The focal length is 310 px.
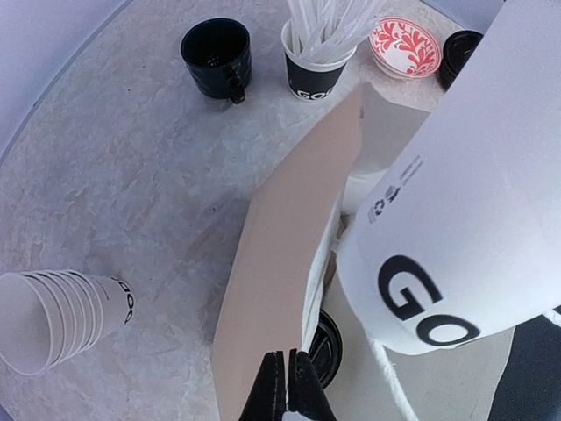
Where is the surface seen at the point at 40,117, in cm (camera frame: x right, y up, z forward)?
(-43.0, 16.8, 41.9)

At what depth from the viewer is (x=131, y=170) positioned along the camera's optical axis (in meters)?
0.402

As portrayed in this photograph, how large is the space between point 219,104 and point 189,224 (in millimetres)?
174

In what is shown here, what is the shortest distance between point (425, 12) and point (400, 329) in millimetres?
612

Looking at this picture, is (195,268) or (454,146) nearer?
(454,146)

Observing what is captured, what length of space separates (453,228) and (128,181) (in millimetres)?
423

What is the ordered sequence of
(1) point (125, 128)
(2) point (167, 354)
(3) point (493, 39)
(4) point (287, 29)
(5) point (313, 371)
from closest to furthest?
(3) point (493, 39) → (5) point (313, 371) → (4) point (287, 29) → (2) point (167, 354) → (1) point (125, 128)

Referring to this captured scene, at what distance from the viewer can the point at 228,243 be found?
1.268 feet

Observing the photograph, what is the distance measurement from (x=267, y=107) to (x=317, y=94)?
0.074 meters

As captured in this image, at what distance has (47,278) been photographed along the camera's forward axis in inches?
8.44

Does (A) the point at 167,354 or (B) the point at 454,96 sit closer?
(B) the point at 454,96

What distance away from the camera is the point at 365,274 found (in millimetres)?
94

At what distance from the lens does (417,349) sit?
0.093m

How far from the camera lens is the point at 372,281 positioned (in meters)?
0.091

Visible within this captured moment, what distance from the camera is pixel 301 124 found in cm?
41.5

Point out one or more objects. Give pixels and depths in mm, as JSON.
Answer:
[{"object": "black mug", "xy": [216, 55], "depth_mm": 406}]

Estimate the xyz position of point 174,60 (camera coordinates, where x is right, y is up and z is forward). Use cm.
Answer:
(-17.0, 24.1, 43.5)

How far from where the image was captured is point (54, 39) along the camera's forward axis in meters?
0.396
